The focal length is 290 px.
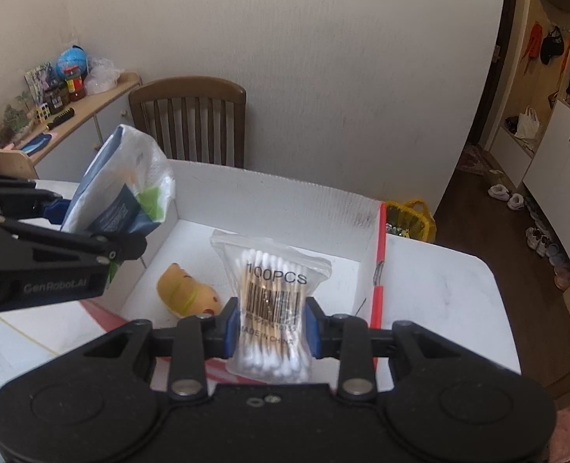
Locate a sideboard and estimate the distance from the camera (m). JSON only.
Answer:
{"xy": [81, 114], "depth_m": 0.706}

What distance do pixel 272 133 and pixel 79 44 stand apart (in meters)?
0.948

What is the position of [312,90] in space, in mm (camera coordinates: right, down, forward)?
(100, -499, 938)

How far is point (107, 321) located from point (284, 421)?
256mm

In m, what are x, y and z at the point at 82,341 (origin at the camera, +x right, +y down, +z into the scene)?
(-0.249, 0.136, 0.276)

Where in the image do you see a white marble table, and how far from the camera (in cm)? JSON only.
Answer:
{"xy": [435, 281], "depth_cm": 37.8}

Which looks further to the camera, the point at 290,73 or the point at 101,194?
the point at 290,73

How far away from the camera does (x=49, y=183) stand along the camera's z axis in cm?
48.9

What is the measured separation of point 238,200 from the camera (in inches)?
14.59

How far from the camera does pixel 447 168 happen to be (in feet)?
3.534

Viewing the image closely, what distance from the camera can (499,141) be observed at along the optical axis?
2.133m

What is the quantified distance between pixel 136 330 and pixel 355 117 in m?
1.063

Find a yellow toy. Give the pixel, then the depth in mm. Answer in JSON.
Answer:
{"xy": [185, 290], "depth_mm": 291}

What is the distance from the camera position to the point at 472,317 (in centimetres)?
33.5

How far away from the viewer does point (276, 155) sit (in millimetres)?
1150

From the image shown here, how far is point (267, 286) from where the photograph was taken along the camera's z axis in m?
0.146

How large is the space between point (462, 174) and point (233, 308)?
2.548 meters

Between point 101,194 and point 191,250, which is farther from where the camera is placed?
point 191,250

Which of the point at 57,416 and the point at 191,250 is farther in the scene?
the point at 191,250

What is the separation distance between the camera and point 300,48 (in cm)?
83.0
